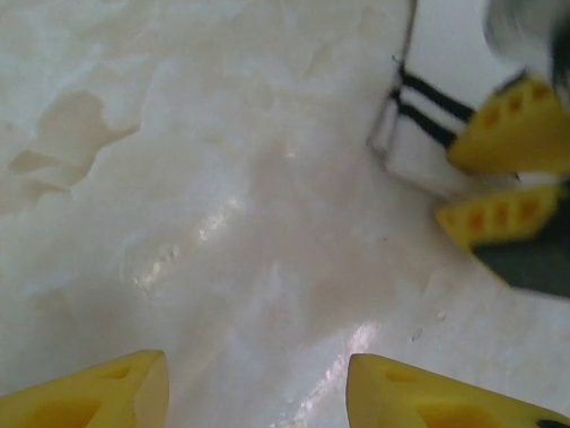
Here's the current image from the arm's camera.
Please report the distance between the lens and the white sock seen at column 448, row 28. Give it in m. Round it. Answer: 0.24 m
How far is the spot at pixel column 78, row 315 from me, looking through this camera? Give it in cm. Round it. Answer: 14 cm
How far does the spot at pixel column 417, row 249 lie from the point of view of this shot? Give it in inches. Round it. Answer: 8 in
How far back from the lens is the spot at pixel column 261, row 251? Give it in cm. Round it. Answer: 17 cm
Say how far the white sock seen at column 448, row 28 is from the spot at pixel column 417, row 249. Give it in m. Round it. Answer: 0.12 m
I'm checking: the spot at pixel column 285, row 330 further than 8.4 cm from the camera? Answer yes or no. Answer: yes
